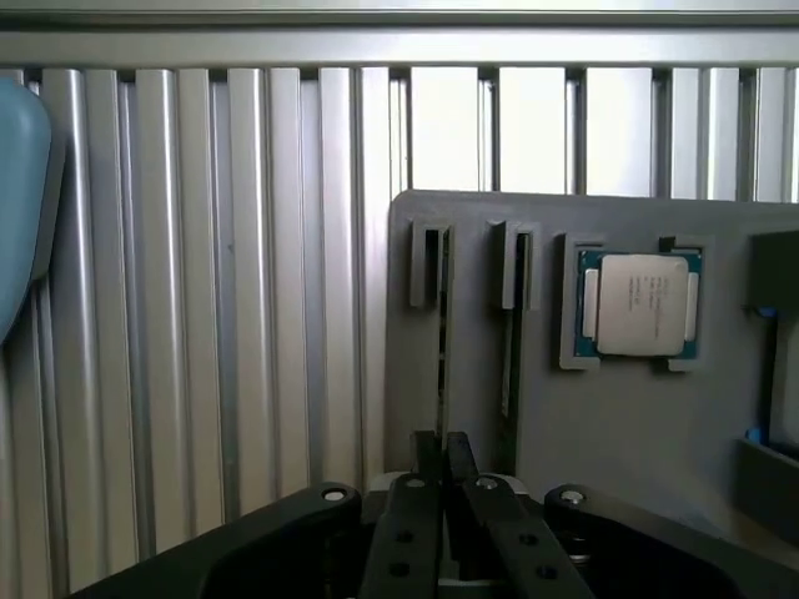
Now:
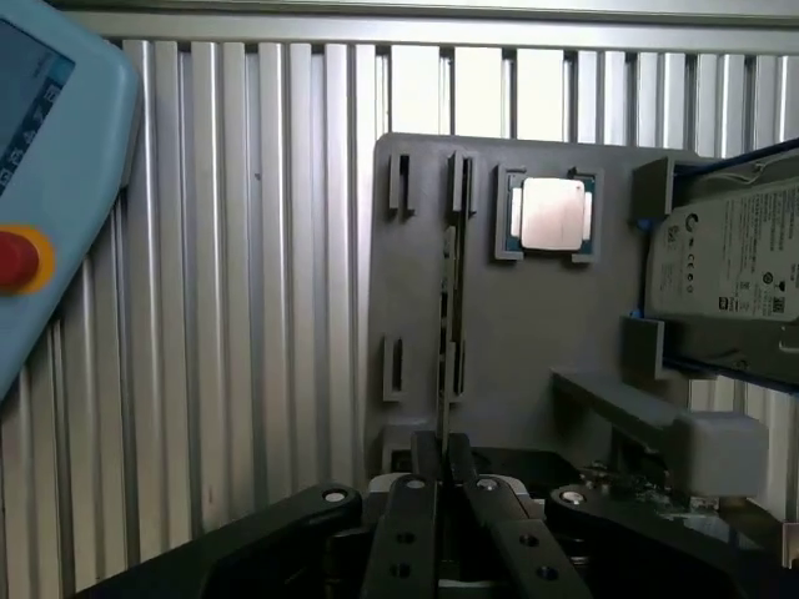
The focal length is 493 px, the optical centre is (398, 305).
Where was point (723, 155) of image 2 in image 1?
out of view
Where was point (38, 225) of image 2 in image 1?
out of view
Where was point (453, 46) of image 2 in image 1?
[497, 66]
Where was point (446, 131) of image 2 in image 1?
[487, 179]
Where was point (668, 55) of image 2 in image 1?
[797, 71]
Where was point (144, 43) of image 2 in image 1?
[71, 72]
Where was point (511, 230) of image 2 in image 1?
[583, 328]
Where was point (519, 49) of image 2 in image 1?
[590, 68]
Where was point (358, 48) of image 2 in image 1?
[365, 71]
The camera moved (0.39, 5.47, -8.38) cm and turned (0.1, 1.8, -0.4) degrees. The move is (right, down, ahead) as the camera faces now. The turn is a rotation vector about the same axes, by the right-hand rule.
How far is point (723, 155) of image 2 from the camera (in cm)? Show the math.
Match in image 1: out of view, so can't triangulate
Depth by eye ≈ 31.6 cm
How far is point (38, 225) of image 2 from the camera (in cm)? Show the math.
Match in image 1: out of view, so can't triangulate
Depth by eye ≈ 25.6 cm
